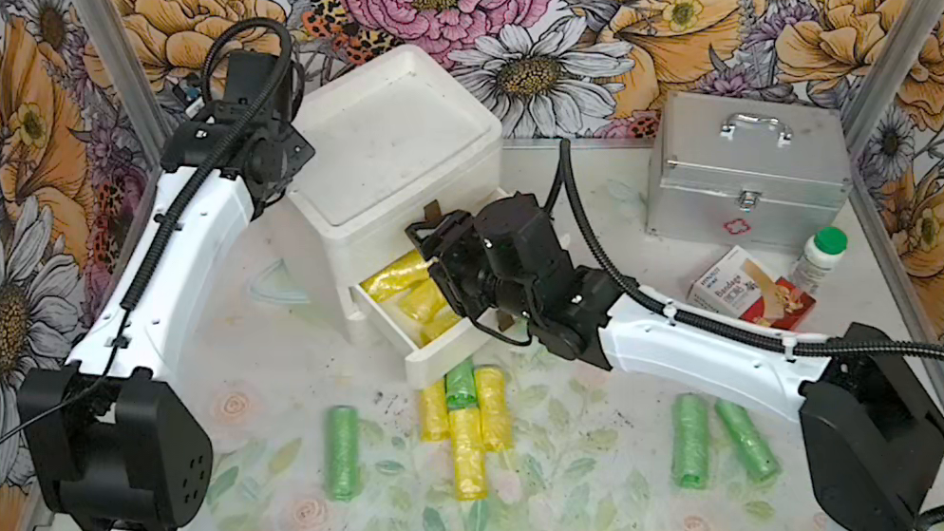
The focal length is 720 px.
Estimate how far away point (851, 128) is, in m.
1.238
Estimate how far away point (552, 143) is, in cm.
128.4
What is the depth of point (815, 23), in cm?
109.8
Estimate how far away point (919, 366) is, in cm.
98.2
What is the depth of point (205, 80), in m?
0.730
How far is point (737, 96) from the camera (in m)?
1.217
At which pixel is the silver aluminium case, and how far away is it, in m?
(723, 168), 1.000 m
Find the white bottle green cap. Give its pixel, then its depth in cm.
(824, 249), 98.2 cm
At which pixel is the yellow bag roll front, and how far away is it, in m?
(467, 425), 0.899 m
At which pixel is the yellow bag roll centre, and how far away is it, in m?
(493, 428), 0.886 m
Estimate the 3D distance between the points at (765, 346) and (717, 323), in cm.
3.9
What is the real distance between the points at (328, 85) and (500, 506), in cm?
55.7
